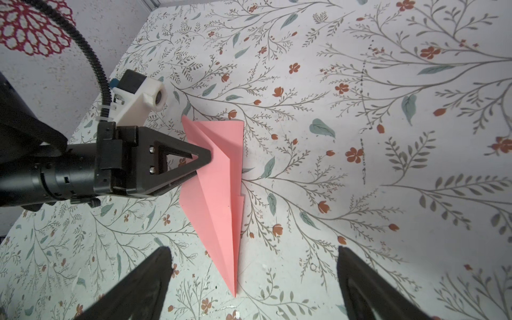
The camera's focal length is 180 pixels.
- is it lined up with the paper seen at (210, 198) within 30 millimeters or not
a. Yes b. No
- b. No
- remaining gripper advance to the sheet seen at (367, 92)?
a. 149 millimeters b. 74 millimeters
- a. 149 millimeters
- Which way is the sheet seen at (367, 92) from the gripper, left or right?
a. right b. left
- a. right
- How much reach is still needed along the approach axis to get level with the paper seen at (210, 198)?
a. 109 millimeters b. 213 millimeters
- a. 109 millimeters
